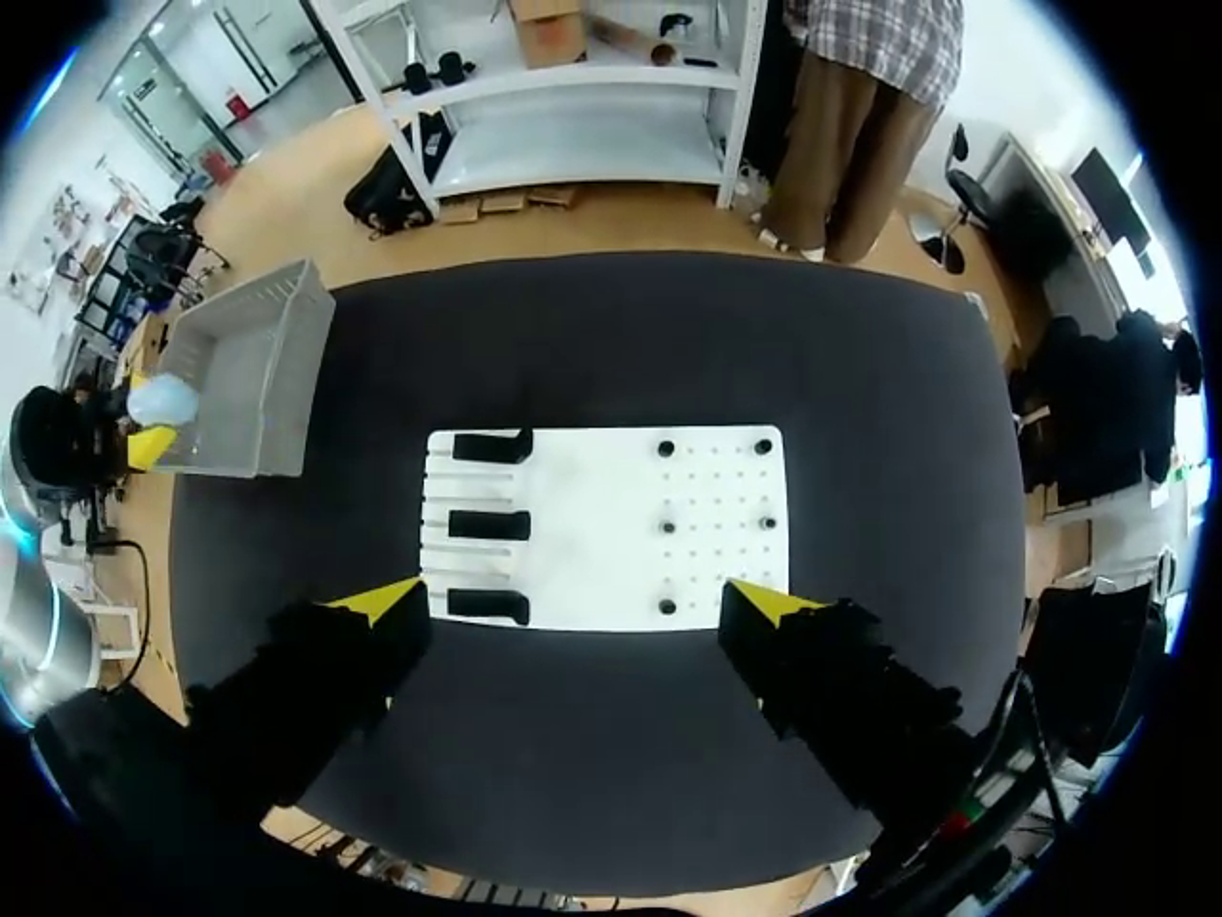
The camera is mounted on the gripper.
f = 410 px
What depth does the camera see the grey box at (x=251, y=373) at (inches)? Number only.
15.3
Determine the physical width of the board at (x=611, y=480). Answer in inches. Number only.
6.2
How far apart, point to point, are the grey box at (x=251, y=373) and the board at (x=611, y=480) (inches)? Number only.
19.1
